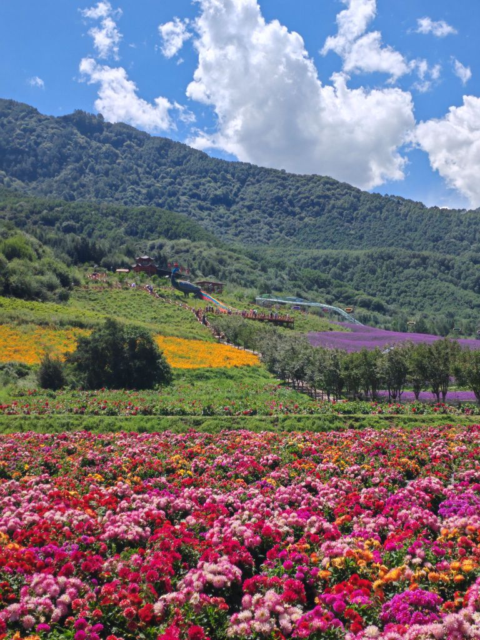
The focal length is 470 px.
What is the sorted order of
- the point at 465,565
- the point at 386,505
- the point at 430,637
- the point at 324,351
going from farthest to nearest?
the point at 324,351 > the point at 386,505 > the point at 465,565 > the point at 430,637

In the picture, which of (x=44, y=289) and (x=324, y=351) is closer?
(x=324, y=351)

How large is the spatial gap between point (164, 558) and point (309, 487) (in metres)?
4.51

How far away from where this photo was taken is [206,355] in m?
40.0

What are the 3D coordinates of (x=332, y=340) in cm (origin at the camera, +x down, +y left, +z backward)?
(233, -1057, -5378)

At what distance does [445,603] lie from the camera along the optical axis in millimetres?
5562

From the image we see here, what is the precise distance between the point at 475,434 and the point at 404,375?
14.3 metres

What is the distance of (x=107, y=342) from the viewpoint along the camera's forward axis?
30.1m

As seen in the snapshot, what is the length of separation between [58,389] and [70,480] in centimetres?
1793

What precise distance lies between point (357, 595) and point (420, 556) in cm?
138

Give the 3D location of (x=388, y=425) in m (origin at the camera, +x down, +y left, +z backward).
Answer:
(4.24, -5.98, -18.89)

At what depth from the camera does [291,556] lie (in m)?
7.05

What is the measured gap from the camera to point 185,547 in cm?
739

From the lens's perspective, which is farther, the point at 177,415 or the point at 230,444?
the point at 177,415

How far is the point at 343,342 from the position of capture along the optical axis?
170 feet

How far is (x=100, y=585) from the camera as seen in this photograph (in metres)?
6.53

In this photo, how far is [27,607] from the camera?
18.7 ft

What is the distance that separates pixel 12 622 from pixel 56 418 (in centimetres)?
1373

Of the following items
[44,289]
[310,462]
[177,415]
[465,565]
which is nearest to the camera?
[465,565]

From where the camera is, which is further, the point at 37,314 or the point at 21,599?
the point at 37,314

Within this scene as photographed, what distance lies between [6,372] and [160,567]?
81.0ft

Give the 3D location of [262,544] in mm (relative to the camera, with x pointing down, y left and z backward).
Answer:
(3782, -373, -7895)

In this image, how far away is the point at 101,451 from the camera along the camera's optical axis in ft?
41.6
